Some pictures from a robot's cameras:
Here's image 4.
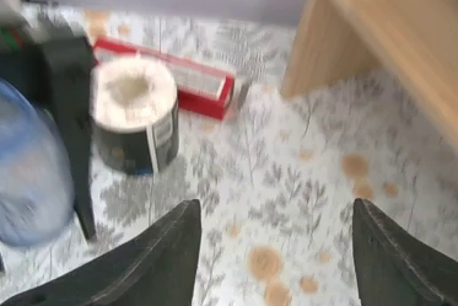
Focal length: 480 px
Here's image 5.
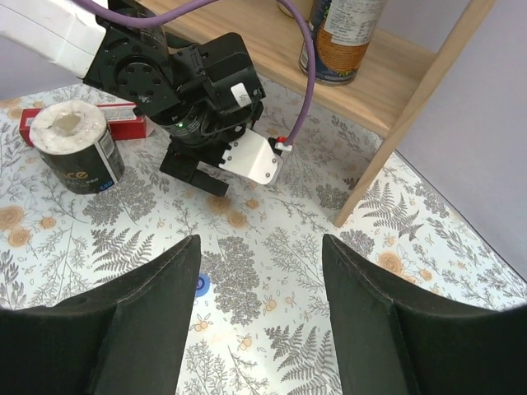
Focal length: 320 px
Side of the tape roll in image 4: left.
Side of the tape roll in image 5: left.
